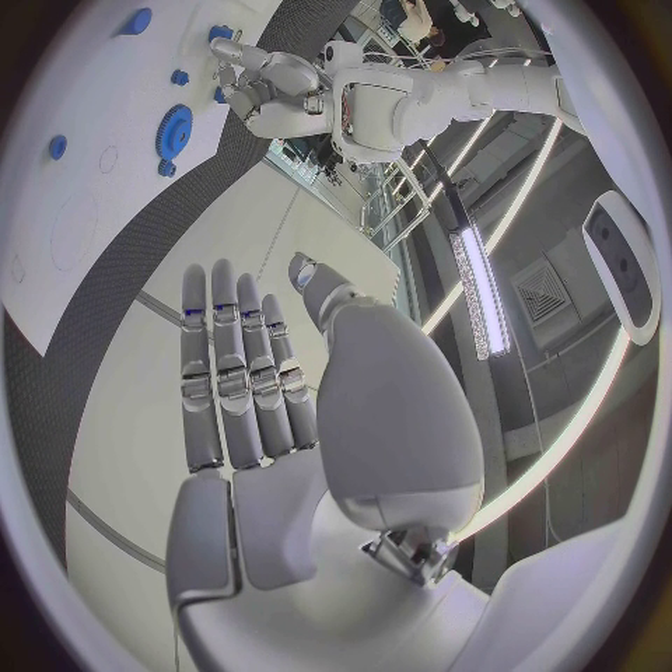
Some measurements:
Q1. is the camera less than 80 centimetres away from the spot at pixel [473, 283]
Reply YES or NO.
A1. YES.

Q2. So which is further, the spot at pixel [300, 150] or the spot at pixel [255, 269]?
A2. The spot at pixel [300, 150].

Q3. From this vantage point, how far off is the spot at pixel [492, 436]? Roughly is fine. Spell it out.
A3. One hundred fifty-one centimetres.

